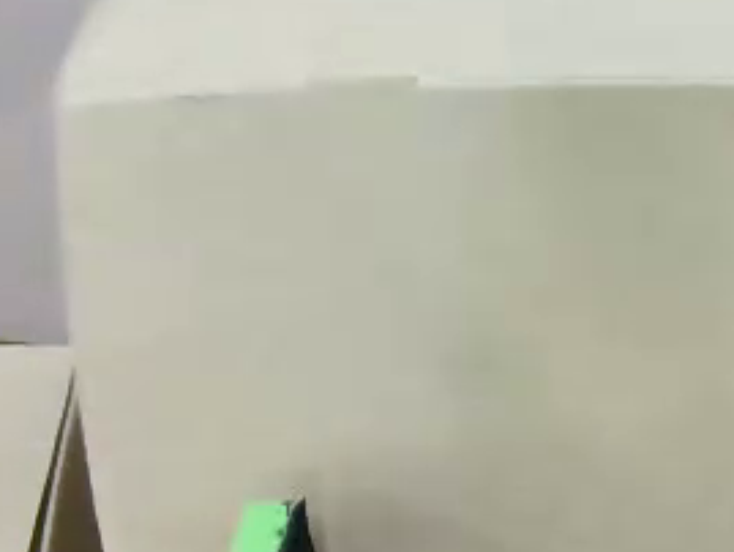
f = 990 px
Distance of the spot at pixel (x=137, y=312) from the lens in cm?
13 cm
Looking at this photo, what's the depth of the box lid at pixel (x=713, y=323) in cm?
12 cm
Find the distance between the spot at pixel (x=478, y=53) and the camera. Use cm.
12 cm
